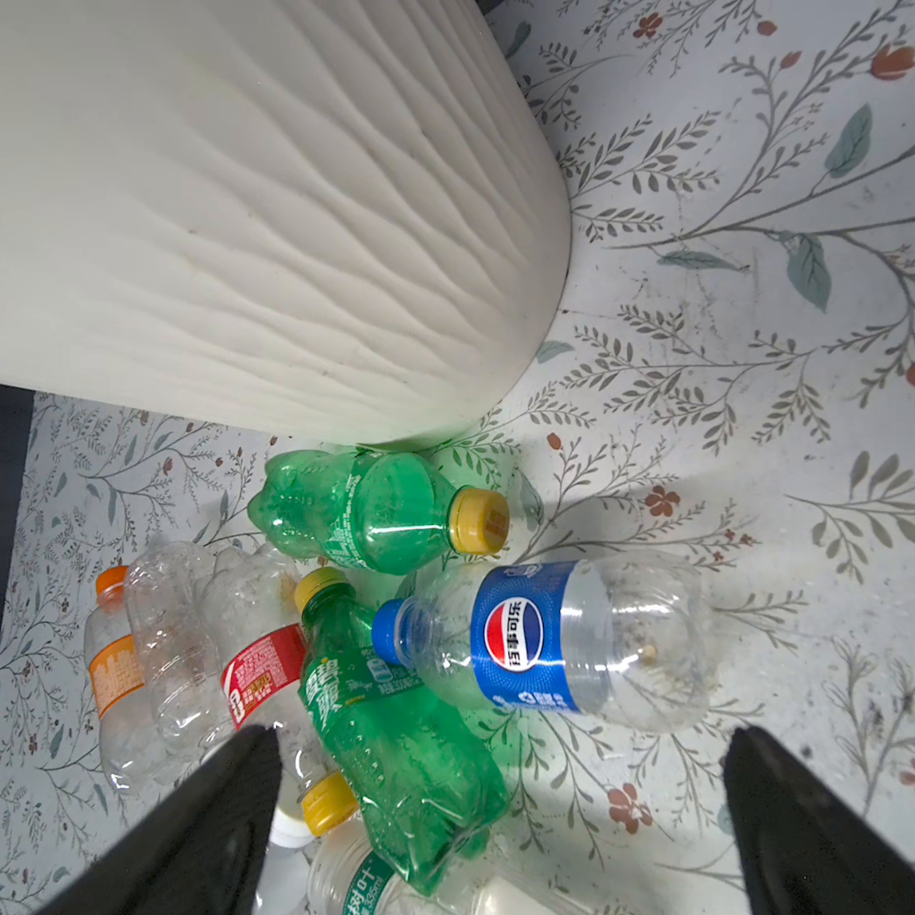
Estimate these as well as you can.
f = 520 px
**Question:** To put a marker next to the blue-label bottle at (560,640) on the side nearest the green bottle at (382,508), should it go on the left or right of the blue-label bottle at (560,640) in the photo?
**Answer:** left

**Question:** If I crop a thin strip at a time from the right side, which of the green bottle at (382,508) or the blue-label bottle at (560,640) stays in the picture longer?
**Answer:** the green bottle

